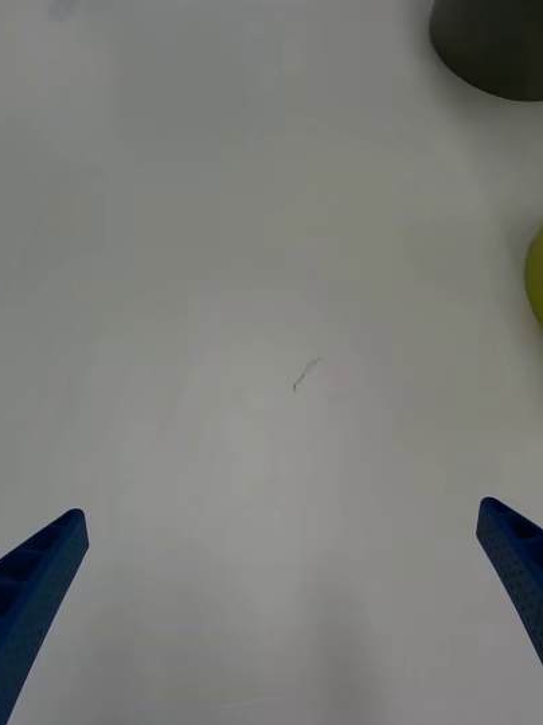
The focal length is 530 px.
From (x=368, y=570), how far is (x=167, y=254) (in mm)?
256

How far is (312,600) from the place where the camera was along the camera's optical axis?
12.08 inches

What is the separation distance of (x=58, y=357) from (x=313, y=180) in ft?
0.784

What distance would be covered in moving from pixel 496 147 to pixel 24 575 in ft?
1.617

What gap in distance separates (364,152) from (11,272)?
0.966 ft

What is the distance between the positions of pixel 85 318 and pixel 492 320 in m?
0.296

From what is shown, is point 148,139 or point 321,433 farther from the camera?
point 148,139

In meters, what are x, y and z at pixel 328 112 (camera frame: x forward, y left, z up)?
(0.458, -0.050, 0.217)

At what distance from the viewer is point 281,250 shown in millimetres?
400

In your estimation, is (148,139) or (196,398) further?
(148,139)

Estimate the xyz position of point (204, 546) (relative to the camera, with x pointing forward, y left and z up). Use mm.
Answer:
(313, 39, -109)

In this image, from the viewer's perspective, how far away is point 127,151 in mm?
420

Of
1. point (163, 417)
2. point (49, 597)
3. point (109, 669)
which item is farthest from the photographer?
point (163, 417)

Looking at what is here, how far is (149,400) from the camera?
1.132 feet

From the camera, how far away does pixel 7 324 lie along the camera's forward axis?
0.355 meters

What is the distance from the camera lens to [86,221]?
0.393 meters

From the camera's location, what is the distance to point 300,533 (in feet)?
1.053

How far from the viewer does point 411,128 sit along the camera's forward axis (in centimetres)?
46.4

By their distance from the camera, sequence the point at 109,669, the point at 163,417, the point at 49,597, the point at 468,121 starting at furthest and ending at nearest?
1. the point at 468,121
2. the point at 163,417
3. the point at 109,669
4. the point at 49,597

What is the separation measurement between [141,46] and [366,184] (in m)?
0.233

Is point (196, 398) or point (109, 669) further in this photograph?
point (196, 398)

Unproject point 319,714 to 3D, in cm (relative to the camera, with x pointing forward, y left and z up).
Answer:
(28.3, -2.6, -19.3)

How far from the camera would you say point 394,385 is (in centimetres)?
36.6
